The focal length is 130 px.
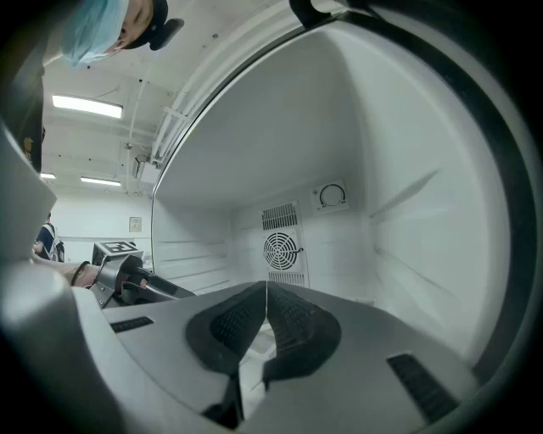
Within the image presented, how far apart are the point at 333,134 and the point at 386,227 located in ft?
0.37

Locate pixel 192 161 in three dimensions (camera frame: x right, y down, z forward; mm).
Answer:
(-107, -78, 153)

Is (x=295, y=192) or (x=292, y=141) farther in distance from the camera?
(x=295, y=192)

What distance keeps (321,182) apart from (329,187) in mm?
18

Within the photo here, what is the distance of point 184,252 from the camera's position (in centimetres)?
25.9

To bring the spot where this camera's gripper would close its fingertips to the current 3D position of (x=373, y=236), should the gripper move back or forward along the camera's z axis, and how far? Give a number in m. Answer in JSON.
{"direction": "forward", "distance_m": 0.043}

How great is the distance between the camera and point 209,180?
0.21m

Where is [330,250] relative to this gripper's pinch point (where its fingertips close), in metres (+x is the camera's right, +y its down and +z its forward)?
(0.116, 0.005, 0.106)

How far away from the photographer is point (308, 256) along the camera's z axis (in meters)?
0.23

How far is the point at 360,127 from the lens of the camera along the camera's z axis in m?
0.09

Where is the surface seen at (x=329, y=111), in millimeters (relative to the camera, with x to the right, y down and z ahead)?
(56, -99, 92)

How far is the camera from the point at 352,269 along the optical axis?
18.7 centimetres

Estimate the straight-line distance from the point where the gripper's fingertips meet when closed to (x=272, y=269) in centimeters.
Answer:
18.1

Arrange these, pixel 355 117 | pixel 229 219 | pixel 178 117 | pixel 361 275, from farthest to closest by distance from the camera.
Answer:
pixel 178 117 → pixel 229 219 → pixel 361 275 → pixel 355 117

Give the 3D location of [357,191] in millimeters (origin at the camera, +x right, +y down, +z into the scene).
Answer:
(147, -45, 186)

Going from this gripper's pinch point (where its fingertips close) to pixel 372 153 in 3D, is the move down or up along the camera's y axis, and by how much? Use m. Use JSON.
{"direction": "up", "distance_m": 0.106}

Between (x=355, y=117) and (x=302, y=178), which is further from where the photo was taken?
(x=302, y=178)

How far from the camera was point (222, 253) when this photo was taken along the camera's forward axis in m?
0.34

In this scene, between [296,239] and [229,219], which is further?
[229,219]

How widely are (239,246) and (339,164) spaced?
302mm

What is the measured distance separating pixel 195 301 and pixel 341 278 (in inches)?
8.81

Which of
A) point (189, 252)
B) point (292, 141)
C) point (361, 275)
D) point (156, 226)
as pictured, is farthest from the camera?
point (189, 252)

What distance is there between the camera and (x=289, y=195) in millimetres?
265

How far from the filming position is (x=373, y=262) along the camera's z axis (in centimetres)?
15.6

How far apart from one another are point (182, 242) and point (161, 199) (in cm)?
11.0

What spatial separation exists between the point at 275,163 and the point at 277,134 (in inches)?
2.18

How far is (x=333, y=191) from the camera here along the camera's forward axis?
0.21 meters
